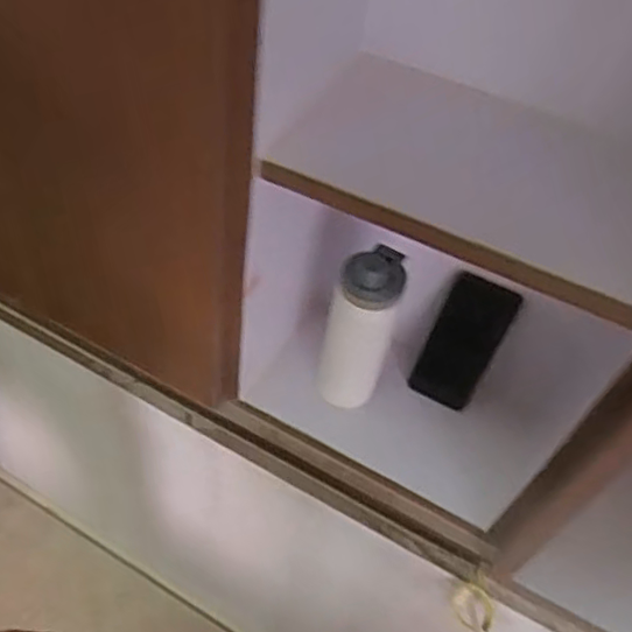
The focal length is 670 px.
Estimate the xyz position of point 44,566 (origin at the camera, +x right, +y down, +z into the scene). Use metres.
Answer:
(-0.580, 0.537, 1.319)

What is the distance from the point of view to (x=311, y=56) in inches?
29.06

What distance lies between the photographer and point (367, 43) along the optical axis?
2.417ft

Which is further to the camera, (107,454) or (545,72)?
(107,454)

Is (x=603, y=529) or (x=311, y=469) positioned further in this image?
(x=603, y=529)

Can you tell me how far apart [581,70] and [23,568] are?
4.296 ft

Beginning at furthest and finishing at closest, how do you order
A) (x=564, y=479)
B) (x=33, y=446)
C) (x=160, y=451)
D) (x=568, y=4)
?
1. (x=33, y=446)
2. (x=160, y=451)
3. (x=568, y=4)
4. (x=564, y=479)

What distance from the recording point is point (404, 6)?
70.8 centimetres

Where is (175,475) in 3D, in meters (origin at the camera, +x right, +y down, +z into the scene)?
(-0.205, 0.233, 0.935)

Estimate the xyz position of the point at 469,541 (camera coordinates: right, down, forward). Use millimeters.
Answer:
(169, 256, 759)

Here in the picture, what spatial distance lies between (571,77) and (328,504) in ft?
1.773

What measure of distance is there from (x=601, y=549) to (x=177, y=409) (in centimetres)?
56.6

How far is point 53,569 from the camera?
1.316 m

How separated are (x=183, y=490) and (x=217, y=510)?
6.0cm

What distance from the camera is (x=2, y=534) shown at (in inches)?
53.09

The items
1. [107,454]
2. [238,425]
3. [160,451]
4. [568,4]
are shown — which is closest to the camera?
[568,4]

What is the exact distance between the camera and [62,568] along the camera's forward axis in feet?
4.319

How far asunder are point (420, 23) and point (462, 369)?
433 mm

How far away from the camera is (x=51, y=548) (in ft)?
4.392

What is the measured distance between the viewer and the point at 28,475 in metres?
1.297

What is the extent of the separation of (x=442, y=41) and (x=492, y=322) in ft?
1.148

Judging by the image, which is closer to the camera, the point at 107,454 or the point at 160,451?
the point at 160,451

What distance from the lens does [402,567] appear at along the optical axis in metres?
0.774
